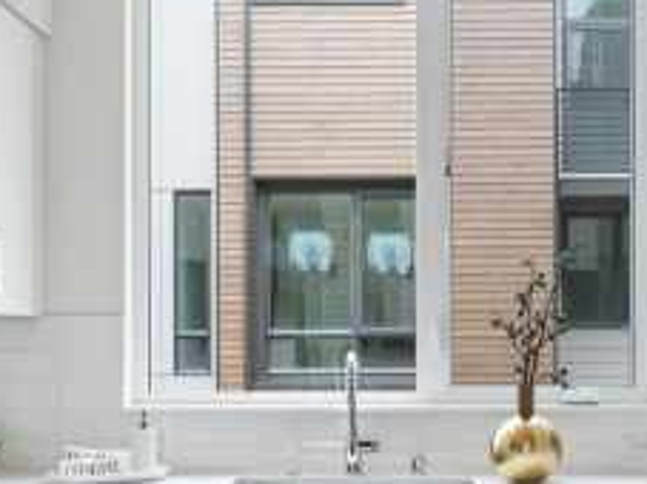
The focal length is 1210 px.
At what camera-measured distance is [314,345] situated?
3.95 m

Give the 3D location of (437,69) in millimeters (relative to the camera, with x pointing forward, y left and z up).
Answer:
(3973, -370, 556)

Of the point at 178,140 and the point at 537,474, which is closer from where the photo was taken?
the point at 537,474

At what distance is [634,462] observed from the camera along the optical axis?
12.3ft

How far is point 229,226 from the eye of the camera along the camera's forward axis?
3990 millimetres

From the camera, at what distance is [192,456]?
3783 millimetres

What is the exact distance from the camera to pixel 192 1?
407cm

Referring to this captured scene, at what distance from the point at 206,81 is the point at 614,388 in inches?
65.6

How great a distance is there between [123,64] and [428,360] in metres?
1.35

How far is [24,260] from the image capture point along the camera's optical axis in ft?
11.9

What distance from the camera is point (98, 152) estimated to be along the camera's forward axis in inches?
152

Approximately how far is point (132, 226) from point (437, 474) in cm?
127

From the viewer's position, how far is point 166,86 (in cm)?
406

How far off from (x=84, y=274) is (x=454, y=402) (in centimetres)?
124

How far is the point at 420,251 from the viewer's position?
392cm

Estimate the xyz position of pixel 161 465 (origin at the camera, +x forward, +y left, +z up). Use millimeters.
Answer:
(3687, 497, -686)

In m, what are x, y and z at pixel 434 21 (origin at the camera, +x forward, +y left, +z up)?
(3.99, -0.36, 0.71)

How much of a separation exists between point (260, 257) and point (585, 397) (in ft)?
3.74

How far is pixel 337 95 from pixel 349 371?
3.06 feet
